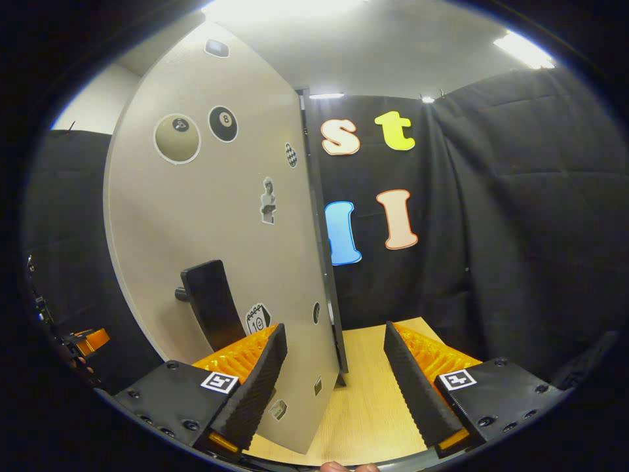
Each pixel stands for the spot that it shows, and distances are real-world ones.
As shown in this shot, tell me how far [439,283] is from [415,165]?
0.669 meters

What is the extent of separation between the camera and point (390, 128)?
2.871ft

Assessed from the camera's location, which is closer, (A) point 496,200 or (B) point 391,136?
(A) point 496,200

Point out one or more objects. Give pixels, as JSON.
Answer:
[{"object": "black handle", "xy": [210, 305]}]

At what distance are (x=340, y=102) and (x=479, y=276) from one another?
113.8 centimetres

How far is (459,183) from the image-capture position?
0.784 metres

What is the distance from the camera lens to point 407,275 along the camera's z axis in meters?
0.913

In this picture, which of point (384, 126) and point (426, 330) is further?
point (384, 126)

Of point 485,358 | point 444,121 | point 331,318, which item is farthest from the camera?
point 444,121

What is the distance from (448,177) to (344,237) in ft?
2.019

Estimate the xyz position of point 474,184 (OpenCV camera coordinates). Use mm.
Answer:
(696, -266, 698)

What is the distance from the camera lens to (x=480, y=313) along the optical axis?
2.190ft

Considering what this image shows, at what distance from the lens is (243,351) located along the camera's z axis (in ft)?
0.332

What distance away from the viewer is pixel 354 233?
895 millimetres

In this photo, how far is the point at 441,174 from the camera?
845mm

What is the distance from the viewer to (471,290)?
73.8 centimetres

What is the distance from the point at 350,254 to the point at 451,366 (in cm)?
81.1

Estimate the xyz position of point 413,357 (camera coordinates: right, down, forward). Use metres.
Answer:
(0.051, 0.073, 0.084)
